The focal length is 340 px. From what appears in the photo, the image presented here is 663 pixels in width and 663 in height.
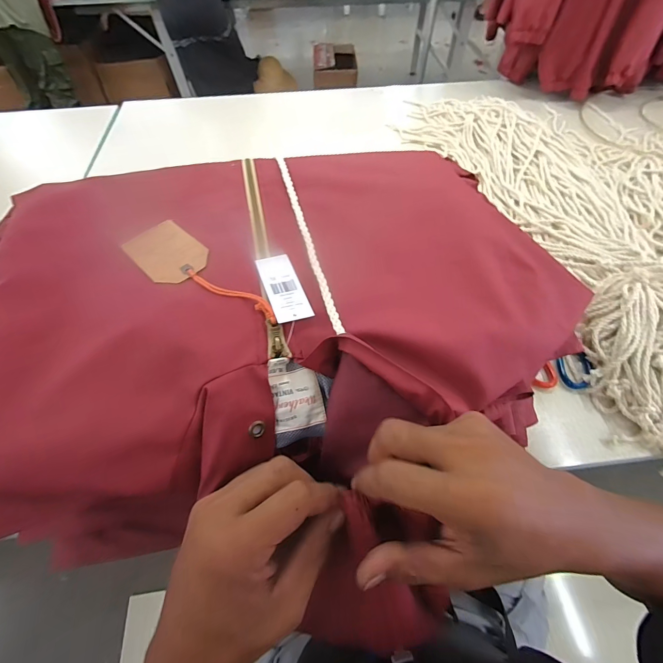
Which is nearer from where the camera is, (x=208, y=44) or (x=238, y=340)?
(x=238, y=340)

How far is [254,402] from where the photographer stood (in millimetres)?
266

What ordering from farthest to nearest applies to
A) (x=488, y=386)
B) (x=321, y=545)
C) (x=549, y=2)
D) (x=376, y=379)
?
(x=549, y=2)
(x=488, y=386)
(x=376, y=379)
(x=321, y=545)

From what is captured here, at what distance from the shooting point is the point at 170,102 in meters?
1.02

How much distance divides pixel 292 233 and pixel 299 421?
0.624 ft

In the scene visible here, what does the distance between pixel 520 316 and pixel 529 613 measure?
0.48 metres

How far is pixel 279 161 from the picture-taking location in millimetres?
411

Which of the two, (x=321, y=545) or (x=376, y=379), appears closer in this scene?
(x=321, y=545)

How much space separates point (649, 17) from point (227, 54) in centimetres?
189.2

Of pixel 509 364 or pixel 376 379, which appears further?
pixel 509 364

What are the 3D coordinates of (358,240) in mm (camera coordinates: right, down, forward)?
(28, -93, 346)

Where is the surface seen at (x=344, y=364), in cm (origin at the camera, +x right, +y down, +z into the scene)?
(1.1, 2.6, 26.6)

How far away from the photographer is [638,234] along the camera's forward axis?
0.65 metres

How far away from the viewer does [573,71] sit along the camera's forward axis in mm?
952

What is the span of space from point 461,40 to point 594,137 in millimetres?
1773

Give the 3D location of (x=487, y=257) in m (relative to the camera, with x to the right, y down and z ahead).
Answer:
(0.159, -0.075, 0.344)

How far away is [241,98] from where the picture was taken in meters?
1.09

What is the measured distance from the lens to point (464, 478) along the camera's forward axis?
17.3cm

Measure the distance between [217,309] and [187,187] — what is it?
0.622 ft

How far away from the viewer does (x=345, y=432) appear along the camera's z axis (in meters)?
0.27

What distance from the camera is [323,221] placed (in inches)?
14.21

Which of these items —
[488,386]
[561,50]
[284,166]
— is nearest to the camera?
[488,386]

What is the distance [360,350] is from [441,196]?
0.23 metres
